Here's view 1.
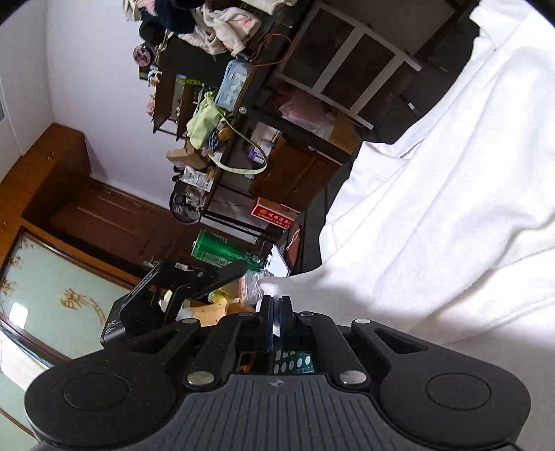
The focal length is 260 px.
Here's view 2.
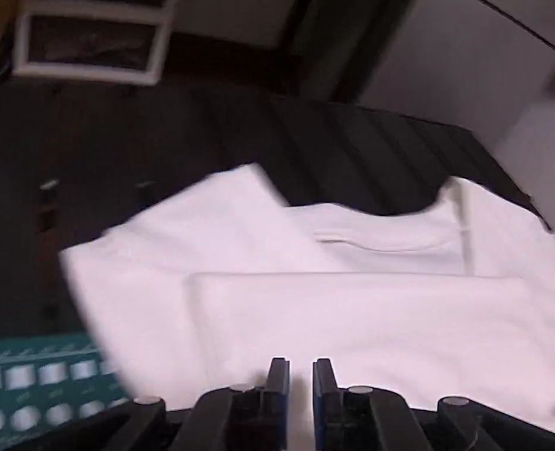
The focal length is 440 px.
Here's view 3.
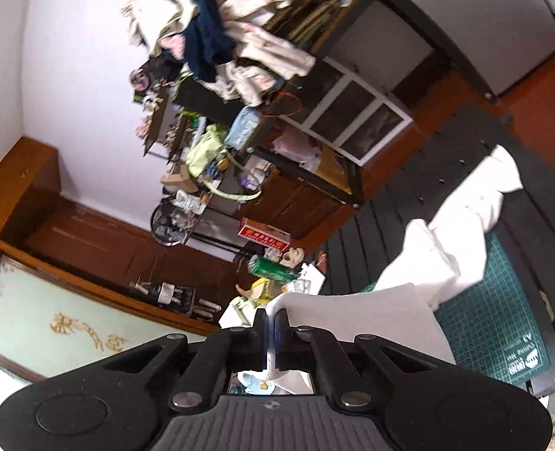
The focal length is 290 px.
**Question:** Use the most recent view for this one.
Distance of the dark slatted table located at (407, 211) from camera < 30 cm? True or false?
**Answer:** false

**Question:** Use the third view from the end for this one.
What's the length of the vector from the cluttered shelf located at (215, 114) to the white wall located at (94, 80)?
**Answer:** 121.2 cm

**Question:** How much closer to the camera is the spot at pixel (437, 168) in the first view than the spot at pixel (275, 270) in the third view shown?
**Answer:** 65.0 cm

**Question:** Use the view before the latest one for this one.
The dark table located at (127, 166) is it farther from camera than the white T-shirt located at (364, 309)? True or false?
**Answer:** true

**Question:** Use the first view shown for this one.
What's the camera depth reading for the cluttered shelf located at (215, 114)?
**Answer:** 107.8 cm

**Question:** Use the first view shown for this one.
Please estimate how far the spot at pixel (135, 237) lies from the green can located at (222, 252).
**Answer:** 194.1 cm

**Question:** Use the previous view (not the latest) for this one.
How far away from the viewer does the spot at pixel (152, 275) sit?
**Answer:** 19.8 cm

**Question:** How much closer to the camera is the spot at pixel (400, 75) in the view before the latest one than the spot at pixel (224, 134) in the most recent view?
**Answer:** 43.7 cm

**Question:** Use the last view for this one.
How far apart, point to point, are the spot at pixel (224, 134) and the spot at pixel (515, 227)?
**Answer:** 135.9 cm

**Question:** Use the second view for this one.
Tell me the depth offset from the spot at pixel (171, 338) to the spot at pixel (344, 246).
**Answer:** 8.2 cm

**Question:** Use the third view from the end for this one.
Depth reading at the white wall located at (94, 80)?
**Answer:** 122.9 cm

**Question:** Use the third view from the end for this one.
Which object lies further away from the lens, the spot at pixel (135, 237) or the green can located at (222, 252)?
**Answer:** the spot at pixel (135, 237)

